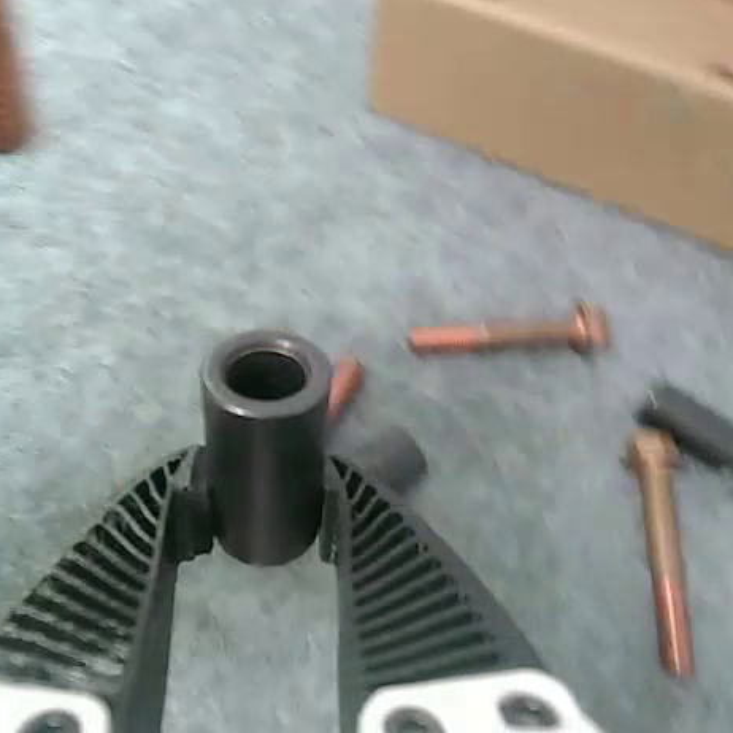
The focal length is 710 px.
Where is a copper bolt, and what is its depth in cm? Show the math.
Position in the image: (654, 454)
Edge pixels: (650, 431), (669, 673)
Apparent span = √((669 − 650)² + (673 − 431)²) = 243 px
Physical span ≈ 7.7 cm
Depth = focal length × physical span / apparent span = 710 × 7.7 / 243 = 22.5 cm
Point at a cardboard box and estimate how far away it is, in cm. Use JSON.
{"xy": [640, 89], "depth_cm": 26.7}
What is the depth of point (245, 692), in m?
0.219
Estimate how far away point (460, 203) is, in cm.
32.1
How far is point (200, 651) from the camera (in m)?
0.225
